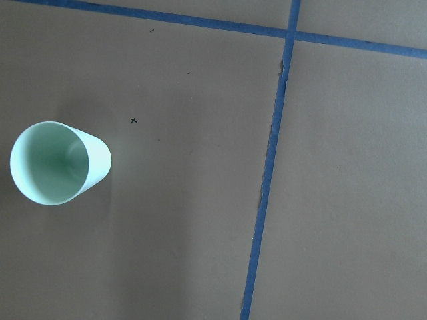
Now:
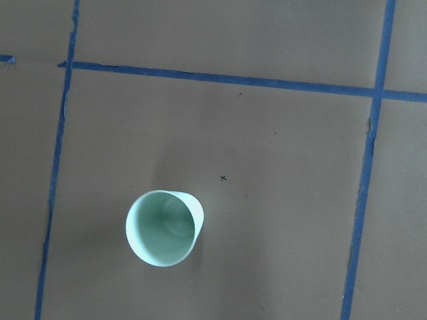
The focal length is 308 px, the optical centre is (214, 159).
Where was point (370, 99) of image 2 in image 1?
[283, 40]
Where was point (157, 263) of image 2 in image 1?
[46, 202]
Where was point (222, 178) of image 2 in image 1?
[132, 120]
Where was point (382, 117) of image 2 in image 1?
[294, 58]
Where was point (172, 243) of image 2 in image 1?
[74, 187]
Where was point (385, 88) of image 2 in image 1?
[297, 29]
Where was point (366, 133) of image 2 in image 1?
[278, 74]
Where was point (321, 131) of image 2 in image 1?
[234, 71]
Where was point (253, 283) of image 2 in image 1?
[164, 229]
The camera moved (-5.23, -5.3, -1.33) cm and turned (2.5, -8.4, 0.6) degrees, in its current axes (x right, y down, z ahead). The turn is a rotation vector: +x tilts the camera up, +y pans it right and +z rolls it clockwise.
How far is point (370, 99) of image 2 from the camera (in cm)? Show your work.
In image 1: (283, 40)
Lens distortion: small
Without the rotation = (283, 40) rotated by (-2.5, 8.4, -0.6) degrees = (330, 49)
Shift in y = 49 - 99 = -50 px
Pixels from centre = 49 - 159 = -110 px
Depth = (focal length * move down - pixels from centre * move ahead) / shift = (308 * (-5.3) - (-110) * (-1.33)) / (-50) = (-1632.4 - 146.3) / (-50) = -1778.7 / (-50) = 35.6 cm
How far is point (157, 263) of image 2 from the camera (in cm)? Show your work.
In image 1: (46, 202)
Lens distortion: small
Without the rotation = (46, 202) rotated by (-2.5, 8.4, -0.6) degrees = (100, 214)
Shift in x = 100 - 157 = -57 px
Pixels from centre = 100 - 214 = -114 px
Depth = (focal length * move right - pixels from centre * move ahead) / shift = (308 * (-5.23) - (-114) * (-1.33)) / (-57) = (-1610.84 - 151.62) / (-57) = -1762.46 / (-57) = 30.9 cm
